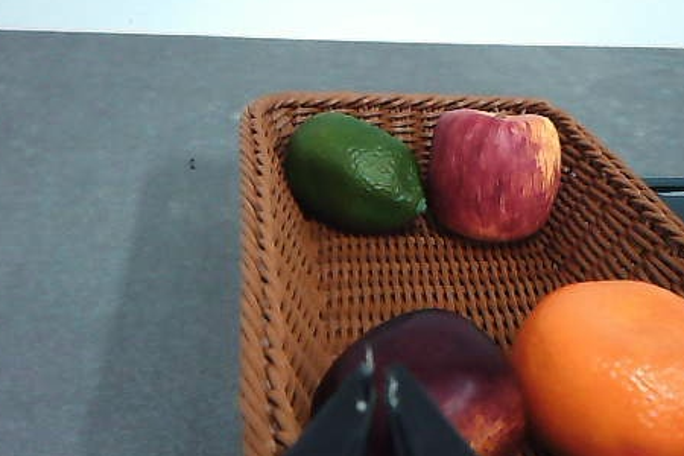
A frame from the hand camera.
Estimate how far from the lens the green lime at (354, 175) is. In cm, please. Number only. 35
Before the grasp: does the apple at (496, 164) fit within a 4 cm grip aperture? No.
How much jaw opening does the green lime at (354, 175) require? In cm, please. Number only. 6
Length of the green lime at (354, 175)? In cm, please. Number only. 8
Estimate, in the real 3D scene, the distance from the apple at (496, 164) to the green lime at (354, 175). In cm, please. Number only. 7
